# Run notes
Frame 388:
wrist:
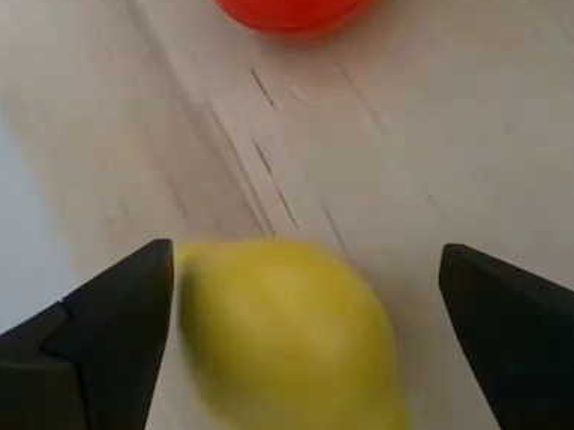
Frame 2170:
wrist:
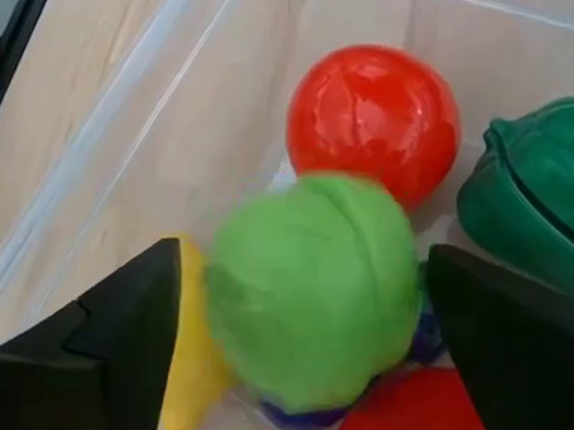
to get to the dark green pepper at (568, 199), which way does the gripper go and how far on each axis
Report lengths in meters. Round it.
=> right: 0.06, up: 0.01, forward: 0.01
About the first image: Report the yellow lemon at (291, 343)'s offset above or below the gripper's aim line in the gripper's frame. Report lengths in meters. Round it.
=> down: 0.01
